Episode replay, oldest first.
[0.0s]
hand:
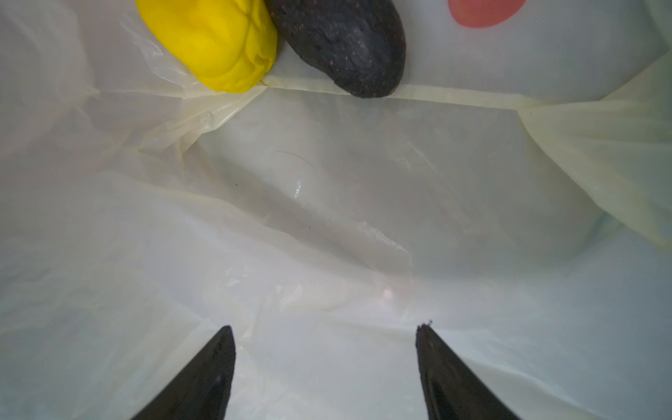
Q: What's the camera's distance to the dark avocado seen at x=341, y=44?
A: 12.1 cm.
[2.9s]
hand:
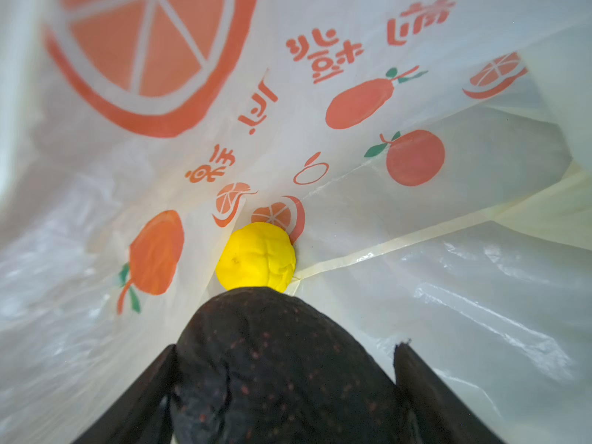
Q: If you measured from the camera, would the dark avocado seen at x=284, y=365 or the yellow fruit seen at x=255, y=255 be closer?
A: The dark avocado.
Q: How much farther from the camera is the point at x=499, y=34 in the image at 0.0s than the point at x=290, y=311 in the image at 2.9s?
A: 5.8 cm.
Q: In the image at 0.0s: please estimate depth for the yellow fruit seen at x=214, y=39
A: 12.7 cm.
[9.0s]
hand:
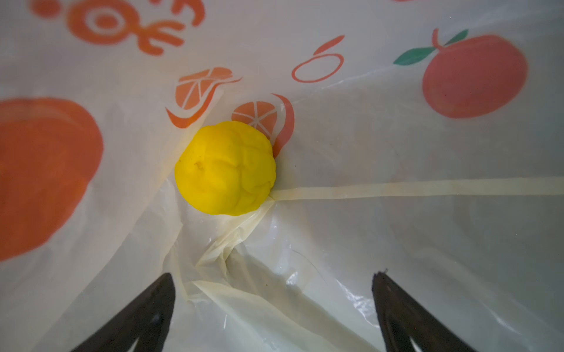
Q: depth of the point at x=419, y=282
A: 12.3 cm.
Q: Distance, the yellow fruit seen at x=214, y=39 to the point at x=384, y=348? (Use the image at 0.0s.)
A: 23.4 cm.
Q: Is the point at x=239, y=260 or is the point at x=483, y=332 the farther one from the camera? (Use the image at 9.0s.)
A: The point at x=239, y=260.
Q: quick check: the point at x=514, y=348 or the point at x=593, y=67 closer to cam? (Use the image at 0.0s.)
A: The point at x=593, y=67.
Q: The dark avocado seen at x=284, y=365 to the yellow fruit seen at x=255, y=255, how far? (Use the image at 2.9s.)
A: 14.7 cm.
